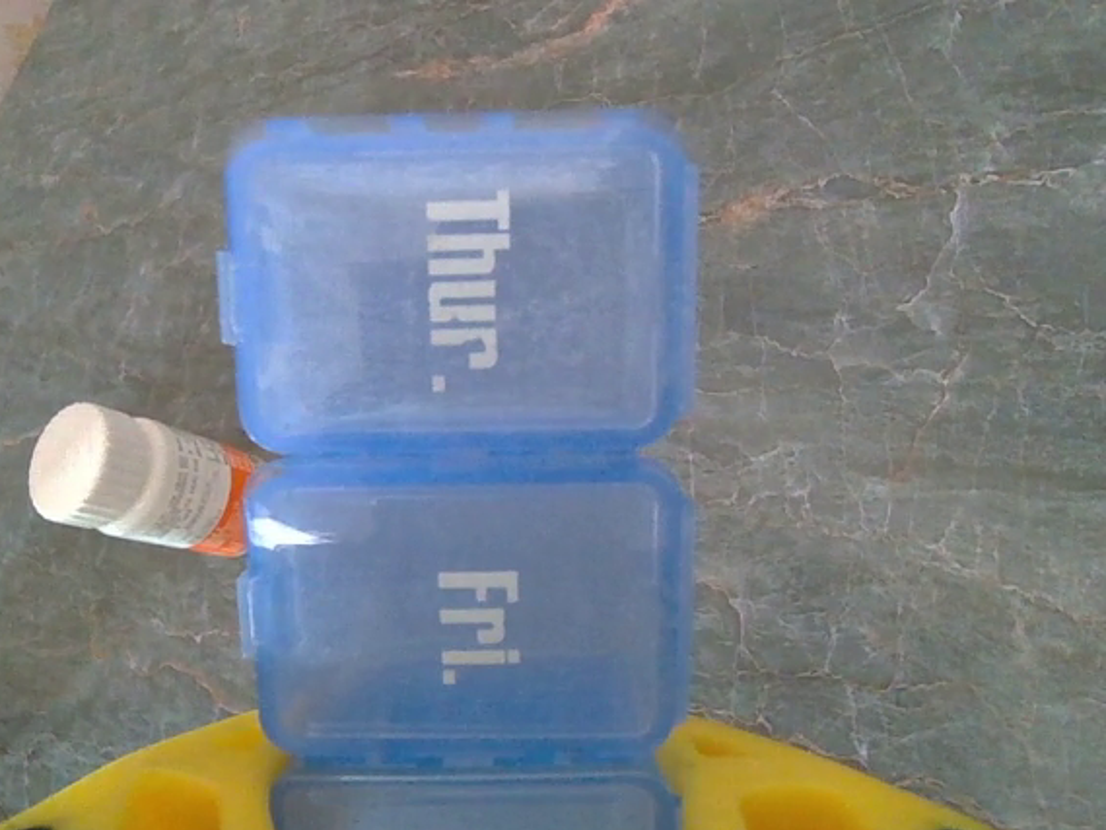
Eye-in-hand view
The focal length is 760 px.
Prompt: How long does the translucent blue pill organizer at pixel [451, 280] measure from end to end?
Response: 0.041 metres

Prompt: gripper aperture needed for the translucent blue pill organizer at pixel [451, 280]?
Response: 0.028 metres

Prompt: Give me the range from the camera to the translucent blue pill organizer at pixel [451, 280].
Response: 0.063 metres

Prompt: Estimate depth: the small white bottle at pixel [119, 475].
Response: 0.251 metres

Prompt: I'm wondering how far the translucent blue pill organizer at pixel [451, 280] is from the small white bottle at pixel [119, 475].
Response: 0.224 metres

